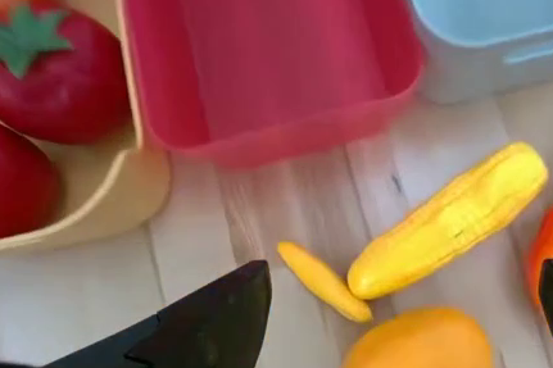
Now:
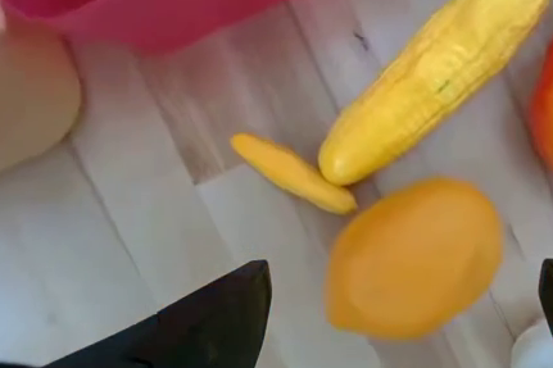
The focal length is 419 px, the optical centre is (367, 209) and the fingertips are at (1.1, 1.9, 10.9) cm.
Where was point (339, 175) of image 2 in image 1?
[363, 291]
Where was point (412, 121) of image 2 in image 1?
[429, 257]
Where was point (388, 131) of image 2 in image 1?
[409, 262]
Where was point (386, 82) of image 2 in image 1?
[413, 223]
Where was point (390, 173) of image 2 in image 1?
[405, 294]
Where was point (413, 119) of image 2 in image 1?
[431, 256]
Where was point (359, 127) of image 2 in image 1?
[386, 255]
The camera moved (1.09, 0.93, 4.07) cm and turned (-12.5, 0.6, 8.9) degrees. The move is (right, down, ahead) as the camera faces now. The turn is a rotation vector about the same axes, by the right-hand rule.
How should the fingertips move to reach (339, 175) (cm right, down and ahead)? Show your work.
Match in image 1: (363, 291)
Lens distortion: small
With the camera's turn undone = (363, 291) rotated by (12.5, -0.6, -8.9) degrees = (364, 199)
Parallax in x = 364 - 339 = 25 px
Pixels from centre = 364 - 367 = -3 px
Depth = (focal length * move right - pixels from centre * move ahead) / parallax = (419 * 1.09 - (-3) * 4.07) / 25 = (456.71 - (-12.21)) / 25 = 468.92 / 25 = 18.8 cm
Right of the camera = (x - centre x) * depth / focal length = (339 - 367) * 18.8 / 419 = -1.3 cm
Down from the camera = (y - centre y) * depth / focal length = (175 - 209) * 18.8 / 419 = -1.5 cm
Offset = (right, down, depth) - fingertips = (-1.3, -1.5, 18.8) - (1.1, 1.9, 10.9) = (-2.4, -3.4, 7.9) cm
Between the fingers? no
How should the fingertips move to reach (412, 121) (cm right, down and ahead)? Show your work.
Match in image 1: (429, 257)
Lens distortion: small
With the camera's turn undone = (429, 257) rotated by (12.5, -0.6, -8.9) degrees = (424, 156)
Parallax in y = 156 - 121 = 35 px
Pixels from centre = 156 - 209 = -53 px
Depth = (focal length * move down - pixels from centre * move ahead) / parallax = (419 * 0.93 - (-53) * 4.07) / 35 = (389.67 - (-215.71)) / 35 = 605.38 / 35 = 17.3 cm
Right of the camera = (x - centre x) * depth / focal length = (412 - 367) * 17.3 / 419 = 1.9 cm
Down from the camera = (y - centre y) * depth / focal length = (121 - 209) * 17.3 / 419 = -3.6 cm
Offset = (right, down, depth) - fingertips = (1.9, -3.6, 17.3) - (1.1, 1.9, 10.9) = (0.8, -5.5, 6.4) cm
Between the fingers? no
